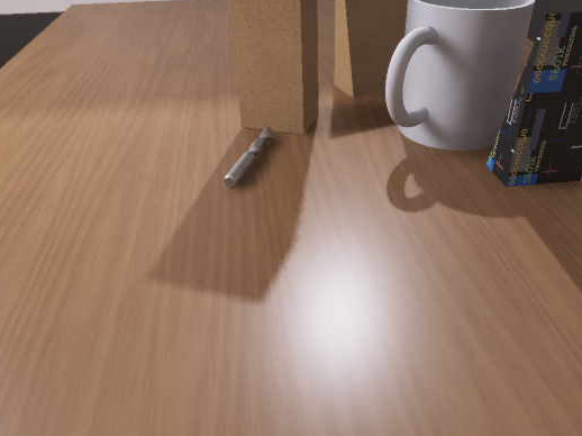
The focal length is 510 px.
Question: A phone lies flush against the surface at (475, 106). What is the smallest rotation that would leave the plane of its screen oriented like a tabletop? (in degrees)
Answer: 90

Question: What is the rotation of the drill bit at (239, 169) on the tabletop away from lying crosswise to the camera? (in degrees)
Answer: 73

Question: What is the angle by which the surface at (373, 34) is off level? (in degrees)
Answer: 76

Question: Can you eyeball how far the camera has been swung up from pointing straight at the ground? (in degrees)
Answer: 56

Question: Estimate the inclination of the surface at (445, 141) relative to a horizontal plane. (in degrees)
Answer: 90

